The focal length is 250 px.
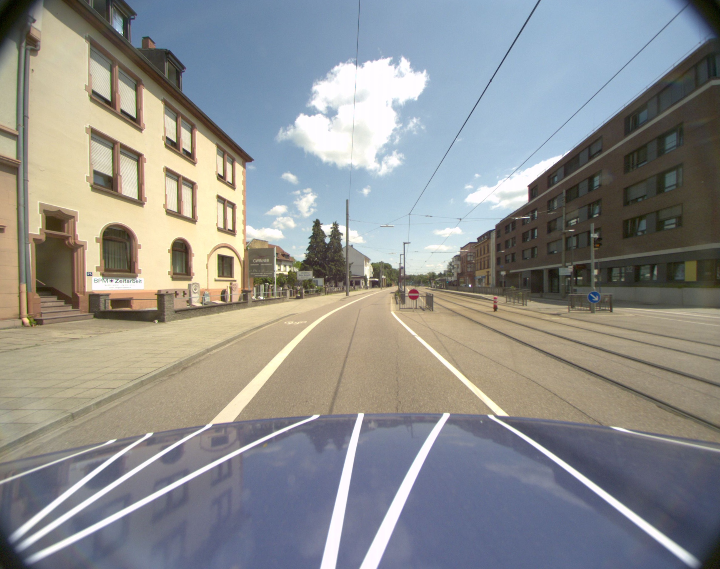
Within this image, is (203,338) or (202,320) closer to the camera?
(203,338)

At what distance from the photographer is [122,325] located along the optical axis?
9048mm

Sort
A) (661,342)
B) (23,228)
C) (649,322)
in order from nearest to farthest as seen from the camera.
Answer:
(661,342), (23,228), (649,322)

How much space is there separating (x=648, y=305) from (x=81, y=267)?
31897 mm

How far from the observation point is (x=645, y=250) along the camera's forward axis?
20940 mm

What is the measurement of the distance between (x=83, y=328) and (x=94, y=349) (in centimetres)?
332

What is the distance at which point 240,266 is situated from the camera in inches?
748

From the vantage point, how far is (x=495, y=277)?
57.1 meters

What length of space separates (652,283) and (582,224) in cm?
1046

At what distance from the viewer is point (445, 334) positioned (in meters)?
8.19

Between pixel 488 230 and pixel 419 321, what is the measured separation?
194 feet

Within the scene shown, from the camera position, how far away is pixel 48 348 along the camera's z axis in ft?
20.0

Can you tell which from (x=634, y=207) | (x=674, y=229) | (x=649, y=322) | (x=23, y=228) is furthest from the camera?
(x=634, y=207)

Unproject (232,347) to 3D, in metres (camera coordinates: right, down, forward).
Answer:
(-3.60, 1.69, 7.07)

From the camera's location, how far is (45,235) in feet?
27.1

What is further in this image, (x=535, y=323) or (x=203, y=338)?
(x=535, y=323)

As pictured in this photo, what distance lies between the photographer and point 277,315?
42.7 ft

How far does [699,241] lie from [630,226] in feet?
21.1

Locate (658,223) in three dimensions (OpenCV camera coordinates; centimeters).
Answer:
(2363, -506, 2008)

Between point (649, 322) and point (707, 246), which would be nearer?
point (649, 322)

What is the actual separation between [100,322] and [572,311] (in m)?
22.1

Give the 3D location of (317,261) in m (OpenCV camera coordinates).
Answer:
(-10.01, -6.00, 57.62)

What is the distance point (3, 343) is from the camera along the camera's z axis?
6306mm
